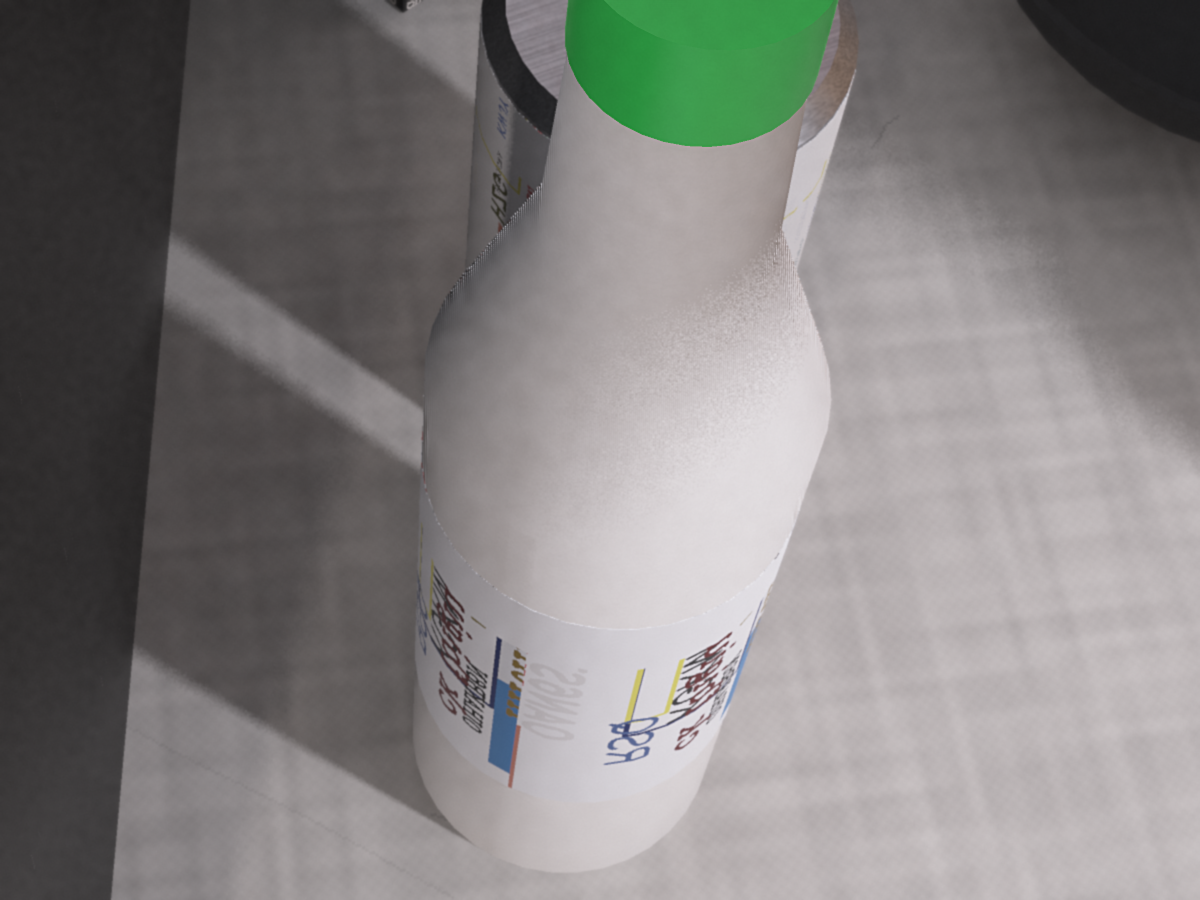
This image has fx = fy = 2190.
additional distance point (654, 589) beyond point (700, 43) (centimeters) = 8.2
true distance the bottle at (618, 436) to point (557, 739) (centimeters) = 9.1
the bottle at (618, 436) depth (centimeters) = 29.1
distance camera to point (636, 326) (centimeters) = 27.9
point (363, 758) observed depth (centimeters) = 43.4
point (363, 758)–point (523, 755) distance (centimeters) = 6.7
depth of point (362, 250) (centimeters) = 49.3
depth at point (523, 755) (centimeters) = 37.7
